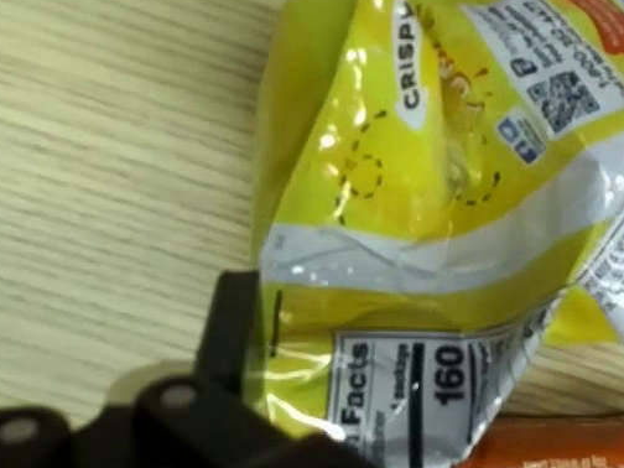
Q: Estimate the distance from the camera to the crumpled yellow chip bag located at x=451, y=136.
A: approximately 176 mm
Q: Distance of the crumpled yellow chip bag located at x=451, y=136 relative to the orange-wrapped bar located at x=575, y=459?
A: approximately 110 mm
Q: The orange-wrapped bar located at x=575, y=459: less than 300 mm from camera?
A: yes
Q: Check if the spot at x=555, y=458 is closer to camera than the spot at x=550, y=191.
A: no
Q: The spot at x=550, y=191 and the spot at x=94, y=45: distance?
A: approximately 106 mm
